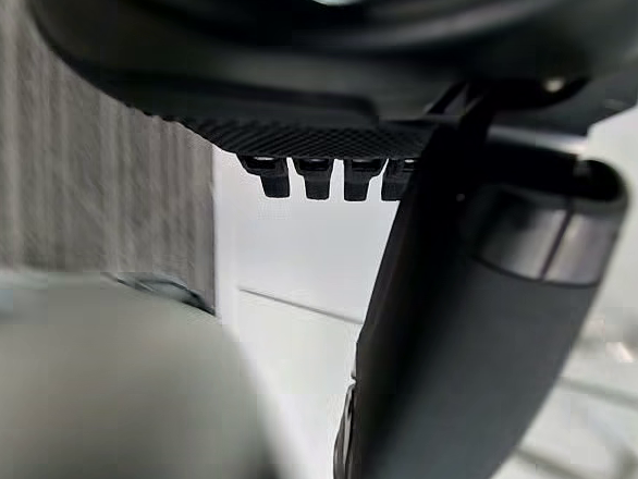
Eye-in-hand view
Query: Please compare the point at column 143, row 259 and the point at column 36, row 215 and say which is nearer to the camera.
Result: The point at column 36, row 215, I think.
Query: Please compare the point at column 252, row 22 and the point at column 637, row 176 and say which is nearer to the camera.
Result: The point at column 252, row 22, I think.
Query: The point at column 36, row 215 and the point at column 637, row 176: distance?
Result: Somewhere around 632 millimetres.
Query: please estimate depth for the point at column 103, row 197
Result: The camera is 525 millimetres from the point at column 103, row 197.
Query: Along the viewing direction, how far away is the point at column 213, row 245?
Result: Estimated at 594 millimetres.
Query: How far away from the viewer does the point at column 142, row 145 sit?
Result: That's 555 millimetres.
Query: Measure how far the point at column 103, row 197 and the point at column 252, row 22 are from each other.
Result: I'd say 582 millimetres.
Query: The point at column 142, row 145 from the point at column 143, row 259, distance?
Result: I'd say 185 millimetres.
